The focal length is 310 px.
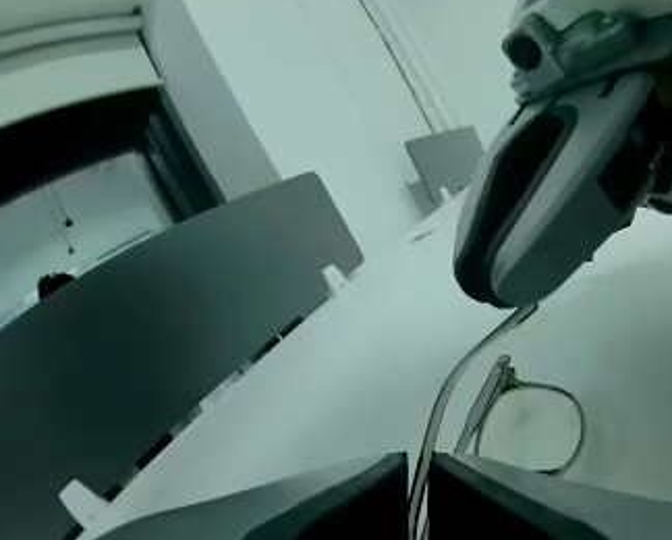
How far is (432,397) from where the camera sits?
20.6 cm

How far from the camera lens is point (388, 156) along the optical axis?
1.163 meters

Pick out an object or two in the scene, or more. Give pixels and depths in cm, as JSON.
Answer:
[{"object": "lens", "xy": [536, 424], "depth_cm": 12.9}]

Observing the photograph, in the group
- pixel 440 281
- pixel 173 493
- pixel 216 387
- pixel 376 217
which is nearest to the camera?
pixel 173 493

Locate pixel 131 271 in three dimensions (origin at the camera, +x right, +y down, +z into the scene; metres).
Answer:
(-0.305, -0.003, 0.453)

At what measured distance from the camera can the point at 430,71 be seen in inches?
59.82

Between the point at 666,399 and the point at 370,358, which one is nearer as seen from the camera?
the point at 666,399

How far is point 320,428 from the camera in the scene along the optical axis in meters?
0.254

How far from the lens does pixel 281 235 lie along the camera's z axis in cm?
63.9

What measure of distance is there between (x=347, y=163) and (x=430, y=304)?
731 mm

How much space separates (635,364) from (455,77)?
74.09 inches

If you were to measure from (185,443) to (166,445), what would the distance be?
0.214ft

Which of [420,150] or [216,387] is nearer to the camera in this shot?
[216,387]

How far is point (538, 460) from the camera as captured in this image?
0.111 m

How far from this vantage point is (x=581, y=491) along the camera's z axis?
0.048m

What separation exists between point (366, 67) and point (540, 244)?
4.778 feet

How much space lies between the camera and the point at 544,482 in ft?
0.188

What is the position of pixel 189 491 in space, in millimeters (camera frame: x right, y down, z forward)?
(-162, 218, 277)
